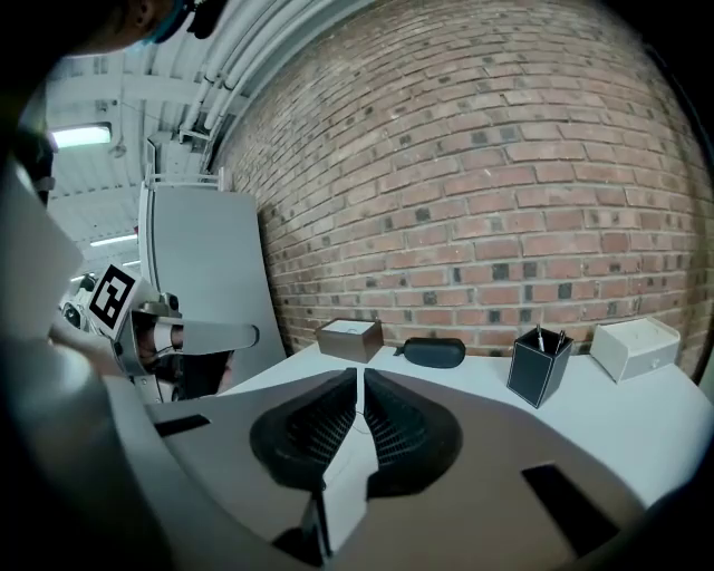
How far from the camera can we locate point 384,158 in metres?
0.442

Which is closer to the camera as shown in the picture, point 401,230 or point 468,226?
point 468,226

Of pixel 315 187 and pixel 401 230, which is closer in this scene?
pixel 401 230

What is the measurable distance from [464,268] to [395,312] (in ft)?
0.808

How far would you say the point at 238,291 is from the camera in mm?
666

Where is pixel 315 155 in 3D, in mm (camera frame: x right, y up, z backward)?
(-185, 531, -570)

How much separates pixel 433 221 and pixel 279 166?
0.792 meters

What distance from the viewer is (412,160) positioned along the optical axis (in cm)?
40.1

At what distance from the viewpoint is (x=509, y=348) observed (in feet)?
1.183

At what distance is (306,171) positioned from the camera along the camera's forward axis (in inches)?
24.02

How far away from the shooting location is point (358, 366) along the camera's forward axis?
0.474m

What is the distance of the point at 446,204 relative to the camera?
38.6cm

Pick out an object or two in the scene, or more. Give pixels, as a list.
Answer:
- white box [635, 346]
- pen holder [539, 367]

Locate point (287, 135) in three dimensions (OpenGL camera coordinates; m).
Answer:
(-0.364, 0.749, -0.628)

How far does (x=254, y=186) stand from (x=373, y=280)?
959 millimetres

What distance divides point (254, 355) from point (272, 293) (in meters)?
0.365

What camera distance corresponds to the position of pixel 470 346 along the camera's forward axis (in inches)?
16.58

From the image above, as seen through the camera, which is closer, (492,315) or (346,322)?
(492,315)
